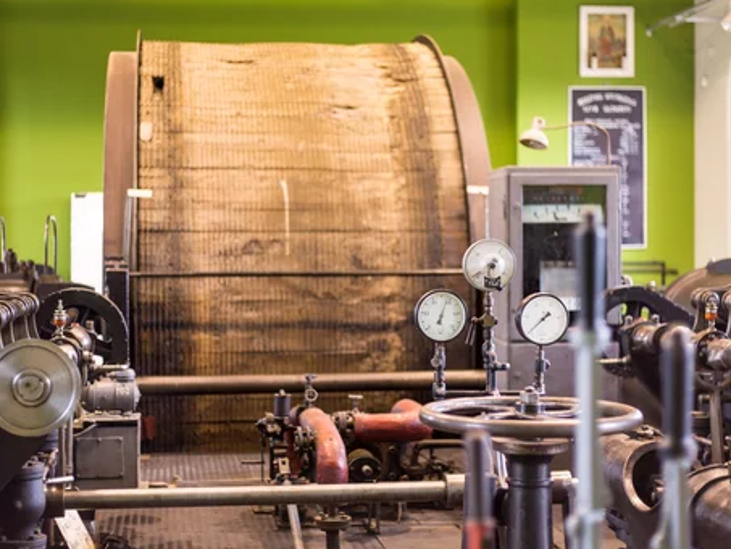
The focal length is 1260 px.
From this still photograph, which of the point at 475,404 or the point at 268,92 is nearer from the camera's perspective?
the point at 475,404

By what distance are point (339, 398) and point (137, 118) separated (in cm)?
192

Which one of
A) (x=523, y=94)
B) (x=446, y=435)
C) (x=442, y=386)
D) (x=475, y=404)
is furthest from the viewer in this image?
(x=523, y=94)

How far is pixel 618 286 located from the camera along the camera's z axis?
19.5 ft

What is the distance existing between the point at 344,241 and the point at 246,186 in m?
0.62

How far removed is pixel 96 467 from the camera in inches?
202

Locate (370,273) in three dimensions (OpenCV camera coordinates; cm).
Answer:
(3, 0, 670)

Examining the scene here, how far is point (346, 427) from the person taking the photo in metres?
5.32

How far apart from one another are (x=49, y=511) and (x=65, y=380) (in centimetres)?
71

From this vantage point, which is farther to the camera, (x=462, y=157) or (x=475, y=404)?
(x=462, y=157)

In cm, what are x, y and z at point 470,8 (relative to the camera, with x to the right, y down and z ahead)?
(102, -259, 1222)

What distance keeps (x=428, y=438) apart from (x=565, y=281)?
1430mm

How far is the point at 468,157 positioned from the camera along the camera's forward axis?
23.2 feet

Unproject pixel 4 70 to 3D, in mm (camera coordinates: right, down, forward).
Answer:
(-3346, -1890, 11546)

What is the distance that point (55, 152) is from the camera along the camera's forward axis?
1162cm

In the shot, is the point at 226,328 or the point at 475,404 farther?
the point at 226,328

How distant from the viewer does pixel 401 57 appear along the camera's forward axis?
7.76 meters

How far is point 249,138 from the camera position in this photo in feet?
23.0

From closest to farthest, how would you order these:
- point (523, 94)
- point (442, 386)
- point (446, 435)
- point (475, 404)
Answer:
point (475, 404) < point (442, 386) < point (446, 435) < point (523, 94)

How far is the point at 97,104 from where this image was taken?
11666 mm

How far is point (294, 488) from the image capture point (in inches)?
169

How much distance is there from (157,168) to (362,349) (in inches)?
58.2

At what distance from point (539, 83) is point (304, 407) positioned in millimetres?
7270
